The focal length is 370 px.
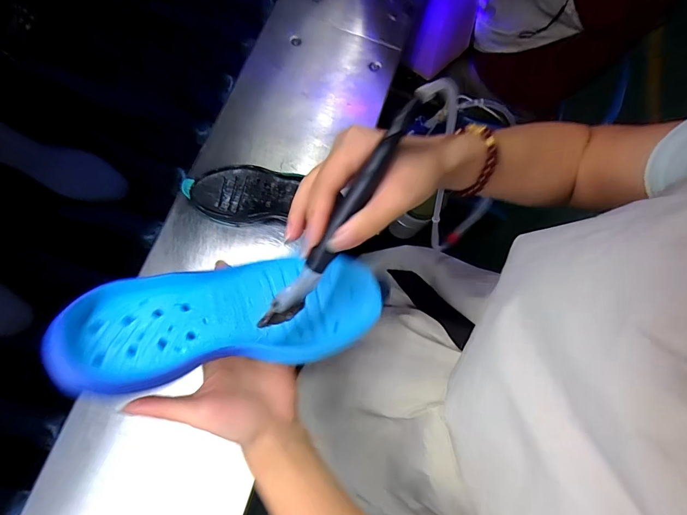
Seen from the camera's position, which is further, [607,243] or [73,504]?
[73,504]

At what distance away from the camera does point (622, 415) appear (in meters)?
0.15

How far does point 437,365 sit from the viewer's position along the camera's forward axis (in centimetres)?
35.9

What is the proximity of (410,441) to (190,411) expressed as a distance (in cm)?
22.3

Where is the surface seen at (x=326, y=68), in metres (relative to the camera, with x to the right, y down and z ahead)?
(-0.030, -0.325, 0.639)

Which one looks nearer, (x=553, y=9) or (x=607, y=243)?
(x=607, y=243)

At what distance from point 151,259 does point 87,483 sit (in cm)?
26.8

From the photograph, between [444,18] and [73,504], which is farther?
[444,18]

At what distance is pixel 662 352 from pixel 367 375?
0.920 ft

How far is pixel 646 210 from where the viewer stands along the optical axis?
0.666ft

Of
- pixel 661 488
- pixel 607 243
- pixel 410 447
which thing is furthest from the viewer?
pixel 410 447

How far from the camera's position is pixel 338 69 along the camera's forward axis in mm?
630

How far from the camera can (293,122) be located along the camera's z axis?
0.59 meters

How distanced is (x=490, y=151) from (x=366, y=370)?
0.25 m

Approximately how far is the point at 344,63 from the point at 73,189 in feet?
1.54

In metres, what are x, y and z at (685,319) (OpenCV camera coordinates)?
(0.143, 0.026, 0.155)

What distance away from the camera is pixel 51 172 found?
53.4cm

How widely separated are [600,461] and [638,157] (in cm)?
23.4

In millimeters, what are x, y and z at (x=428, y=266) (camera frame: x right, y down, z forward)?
(115, 13, 507)

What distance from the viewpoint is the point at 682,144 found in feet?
0.75

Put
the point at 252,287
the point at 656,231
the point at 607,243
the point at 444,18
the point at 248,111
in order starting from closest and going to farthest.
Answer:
the point at 656,231
the point at 607,243
the point at 252,287
the point at 248,111
the point at 444,18

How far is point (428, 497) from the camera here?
36.7 cm

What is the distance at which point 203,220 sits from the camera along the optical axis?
1.713ft
